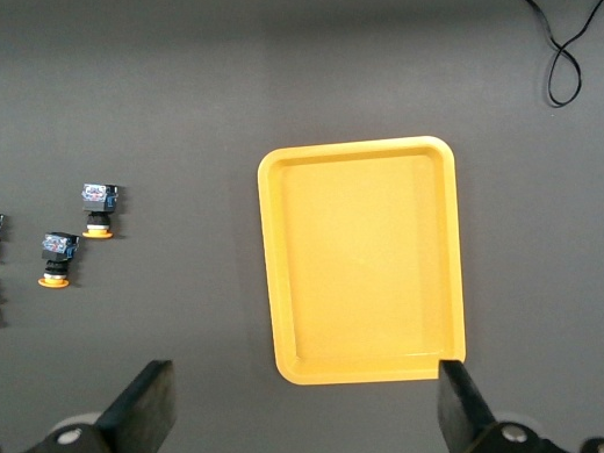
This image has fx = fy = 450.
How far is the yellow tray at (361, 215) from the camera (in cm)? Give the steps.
Real size ≈ 33.2 cm
Edge pixels: (353, 143), (373, 380)
Size in pixels = √((373 - 353)² + (380 - 143)²) = 238 px
Depth = focal length × real size / size in pixels = 450 × 33.2 / 238 = 62.8 cm
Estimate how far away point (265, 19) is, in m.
0.628
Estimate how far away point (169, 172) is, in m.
0.662
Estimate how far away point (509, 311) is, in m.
0.633
